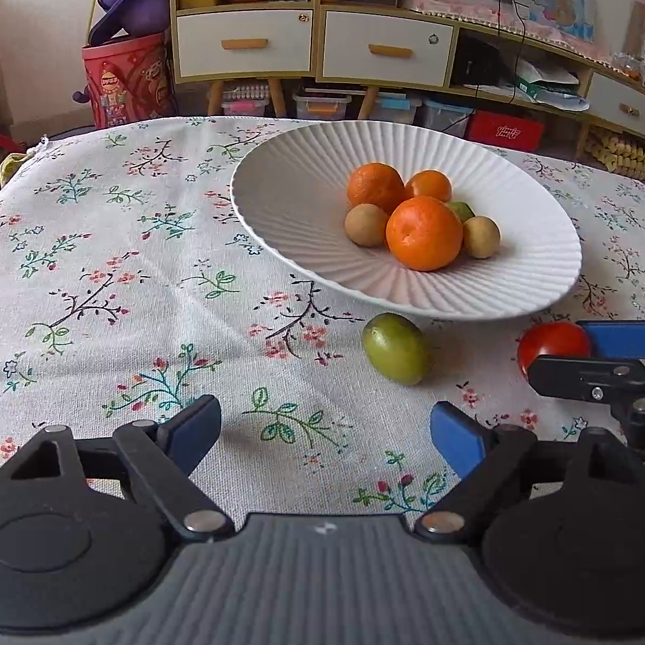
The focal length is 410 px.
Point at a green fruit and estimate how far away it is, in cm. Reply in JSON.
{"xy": [395, 348], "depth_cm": 17.1}
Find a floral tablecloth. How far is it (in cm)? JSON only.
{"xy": [94, 276], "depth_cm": 20.9}
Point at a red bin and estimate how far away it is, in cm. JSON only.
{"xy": [129, 78], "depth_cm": 89.8}
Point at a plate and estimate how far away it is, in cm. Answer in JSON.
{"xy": [283, 195], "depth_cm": 23.5}
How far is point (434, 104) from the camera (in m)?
1.12
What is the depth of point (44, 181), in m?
0.26
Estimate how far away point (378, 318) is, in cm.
18.1
